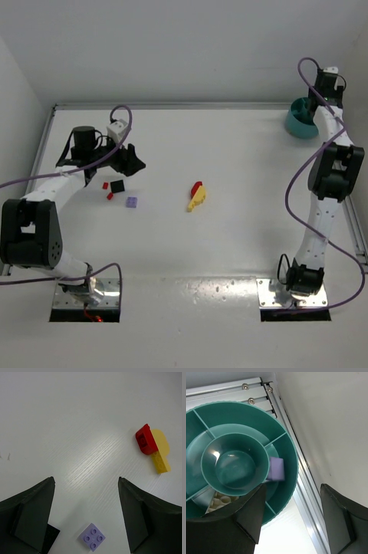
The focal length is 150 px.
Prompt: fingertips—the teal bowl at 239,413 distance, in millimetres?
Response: about 116 millimetres

